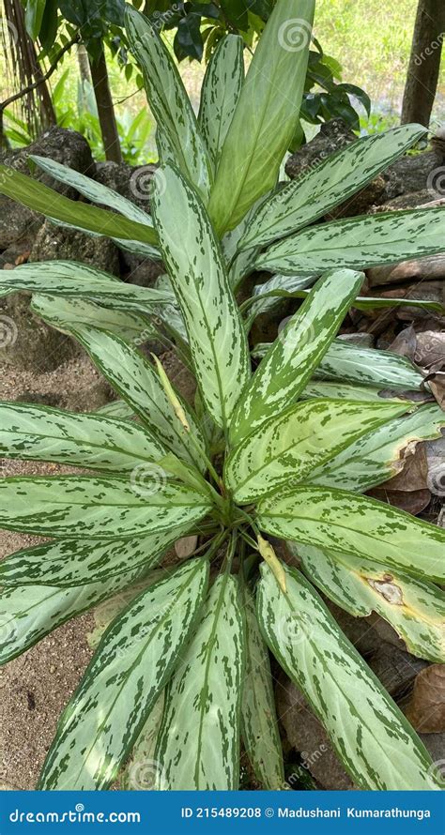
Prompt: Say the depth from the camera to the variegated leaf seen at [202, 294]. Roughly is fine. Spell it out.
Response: nine hundred nine millimetres

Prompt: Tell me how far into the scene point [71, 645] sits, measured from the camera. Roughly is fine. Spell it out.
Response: one thousand eighty-one millimetres

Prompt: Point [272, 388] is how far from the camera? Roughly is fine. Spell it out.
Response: eight hundred seventy millimetres

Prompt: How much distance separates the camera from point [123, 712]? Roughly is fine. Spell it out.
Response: eight hundred sixty-one millimetres

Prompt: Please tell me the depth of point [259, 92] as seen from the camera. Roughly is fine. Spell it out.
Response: nine hundred forty-six millimetres

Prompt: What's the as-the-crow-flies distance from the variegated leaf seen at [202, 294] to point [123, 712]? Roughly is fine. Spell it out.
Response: three hundred eighty-one millimetres

